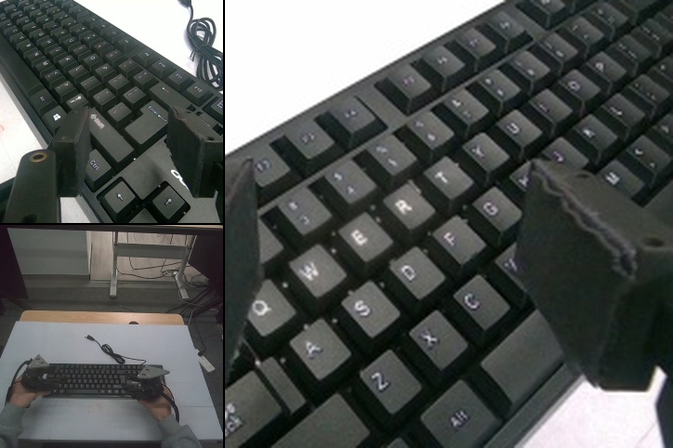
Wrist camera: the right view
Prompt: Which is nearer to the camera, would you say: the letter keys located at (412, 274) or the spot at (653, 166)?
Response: The letter keys located at (412, 274).

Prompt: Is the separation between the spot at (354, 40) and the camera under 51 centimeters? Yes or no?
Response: Yes.

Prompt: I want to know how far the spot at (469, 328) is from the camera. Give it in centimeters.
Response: 15.5 centimeters.

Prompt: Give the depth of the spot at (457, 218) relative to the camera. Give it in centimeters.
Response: 16.9 centimeters.

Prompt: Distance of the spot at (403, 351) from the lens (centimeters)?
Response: 14.7 centimeters.

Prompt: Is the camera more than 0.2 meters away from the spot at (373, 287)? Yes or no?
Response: No.

